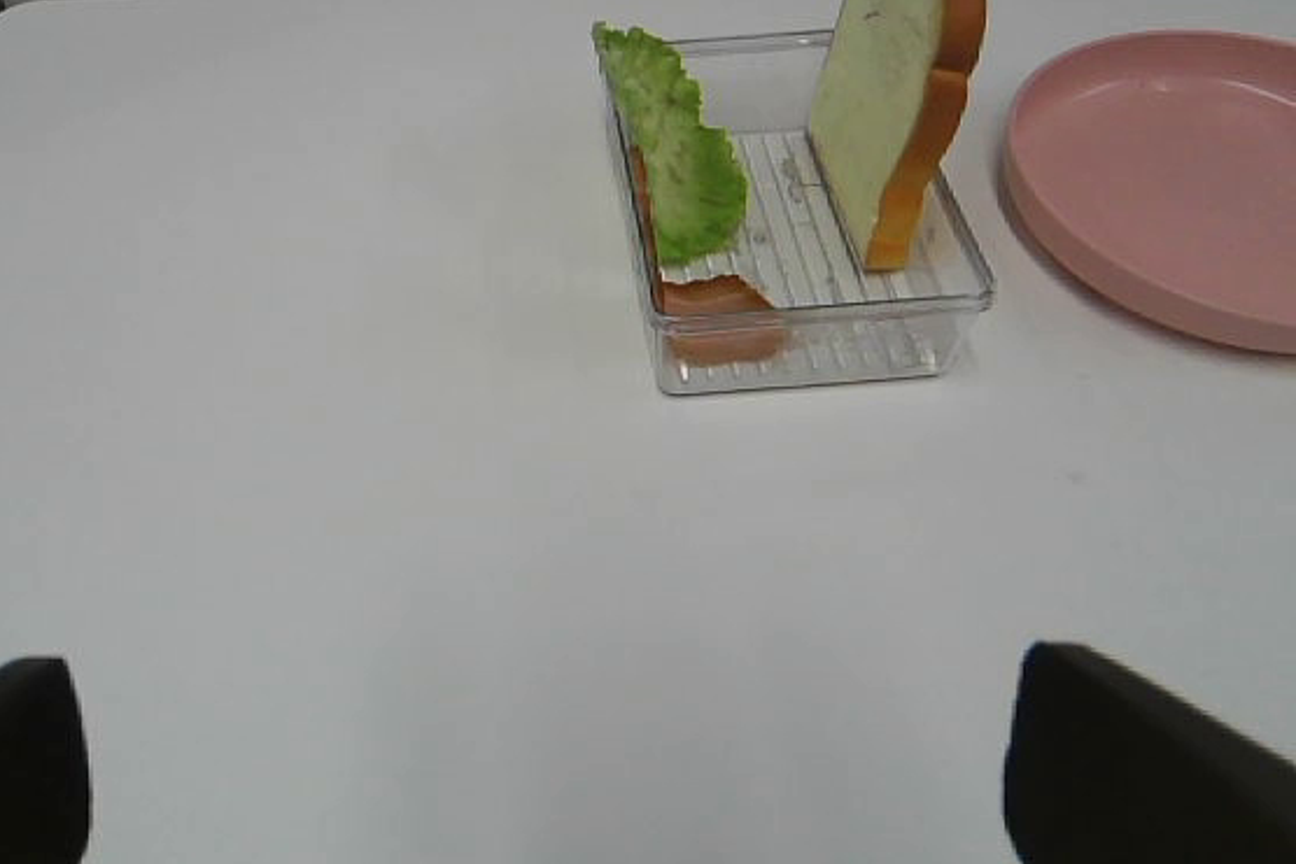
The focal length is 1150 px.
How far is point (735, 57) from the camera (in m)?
0.556
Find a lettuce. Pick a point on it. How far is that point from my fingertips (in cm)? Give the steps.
Where the fingertips would meet: pixel (545, 730), depth: about 12.1 cm
Lettuce: pixel (677, 143), depth: about 53.8 cm
Forward = object depth - fingertip depth = 53.8 - 12.1 = 41.7 cm
Right of the fingertips: about 6.1 cm
Down from the fingertips: about -16.5 cm
Distance = sqrt(forward^2 + right^2 + down^2) = sqrt(41.7^2 + 6.1^2 + (-16.5)^2) = 45.3 cm
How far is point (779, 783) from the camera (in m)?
0.367
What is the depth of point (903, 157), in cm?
47.2
